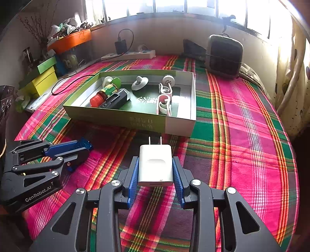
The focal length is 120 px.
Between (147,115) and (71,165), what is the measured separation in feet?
0.382

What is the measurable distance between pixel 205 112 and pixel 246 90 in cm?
21.0

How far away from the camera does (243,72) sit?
31.2 cm

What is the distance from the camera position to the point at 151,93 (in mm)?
238

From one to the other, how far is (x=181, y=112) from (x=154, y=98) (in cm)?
6.4

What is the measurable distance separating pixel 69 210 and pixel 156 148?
0.095m

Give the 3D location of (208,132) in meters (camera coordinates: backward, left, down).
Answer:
(-0.168, -0.083, 0.003)

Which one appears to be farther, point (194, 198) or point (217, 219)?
point (217, 219)

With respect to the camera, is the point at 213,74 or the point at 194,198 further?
the point at 213,74

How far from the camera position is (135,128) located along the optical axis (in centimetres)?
17.7

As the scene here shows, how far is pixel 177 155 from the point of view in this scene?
0.148 meters

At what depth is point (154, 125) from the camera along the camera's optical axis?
0.162m

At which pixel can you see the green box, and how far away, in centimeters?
[116,116], 16.6 centimeters

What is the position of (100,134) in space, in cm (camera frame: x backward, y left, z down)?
(-17.8, 8.7, 0.7)

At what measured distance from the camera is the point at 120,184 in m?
0.075

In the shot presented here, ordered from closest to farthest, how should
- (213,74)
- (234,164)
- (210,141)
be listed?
(234,164), (210,141), (213,74)

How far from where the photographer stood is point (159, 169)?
0.104 meters

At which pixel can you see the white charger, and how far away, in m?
(155, 166), 0.106 m

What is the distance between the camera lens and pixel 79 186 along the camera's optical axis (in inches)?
4.79
